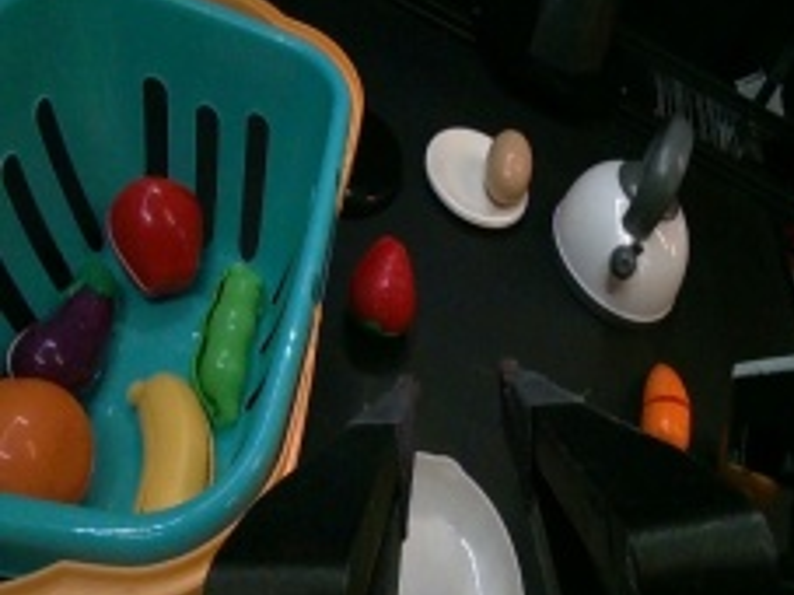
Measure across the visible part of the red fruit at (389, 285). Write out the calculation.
True size ≈ 4.4 cm
Edge pixels: (351, 285), (414, 285)
Size in pixels = 414 - 351 = 63 px
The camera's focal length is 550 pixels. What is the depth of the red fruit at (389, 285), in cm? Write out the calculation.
Depth = focal length · true size / size in pixels = 550 · 4.4 / 63 = 38.4 cm
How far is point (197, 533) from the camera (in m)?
0.181
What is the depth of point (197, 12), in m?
0.317
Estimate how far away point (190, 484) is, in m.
0.274
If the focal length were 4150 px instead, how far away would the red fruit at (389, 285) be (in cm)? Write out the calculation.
Depth = focal length · true size / size in pixels = 4150 · 4.4 / 63 = 289.8 cm
